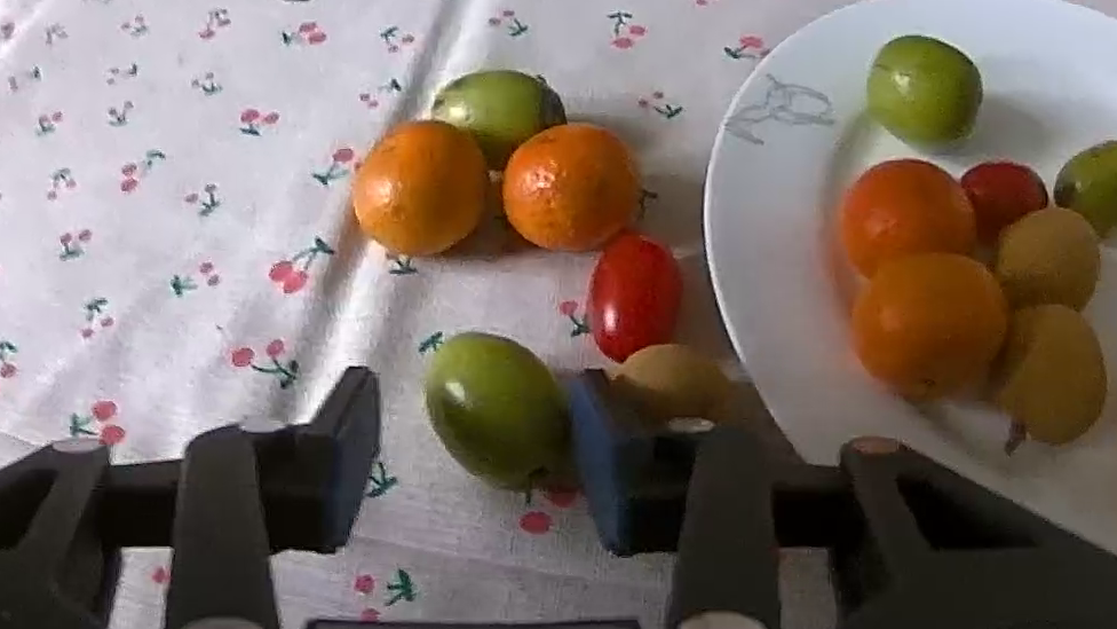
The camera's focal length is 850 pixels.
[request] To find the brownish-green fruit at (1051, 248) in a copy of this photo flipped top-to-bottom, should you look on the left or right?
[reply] right
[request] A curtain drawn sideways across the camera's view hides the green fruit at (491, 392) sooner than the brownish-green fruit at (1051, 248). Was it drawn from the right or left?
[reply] left
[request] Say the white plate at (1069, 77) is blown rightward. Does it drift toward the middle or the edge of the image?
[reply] the edge
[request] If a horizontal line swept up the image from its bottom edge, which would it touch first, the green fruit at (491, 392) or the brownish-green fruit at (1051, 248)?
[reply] the green fruit
